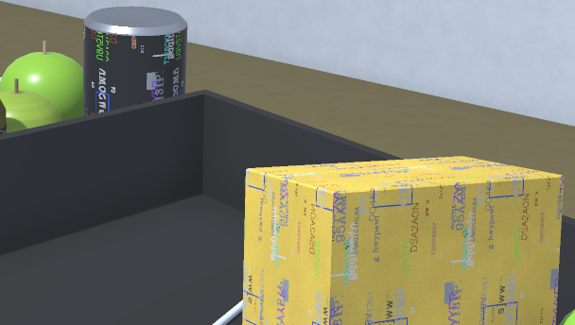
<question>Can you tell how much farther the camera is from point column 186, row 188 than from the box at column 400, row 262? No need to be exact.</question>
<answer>Approximately 33 cm</answer>
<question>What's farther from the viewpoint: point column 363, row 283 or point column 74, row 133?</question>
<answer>Point column 74, row 133</answer>
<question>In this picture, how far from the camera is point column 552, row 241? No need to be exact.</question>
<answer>Approximately 51 cm</answer>
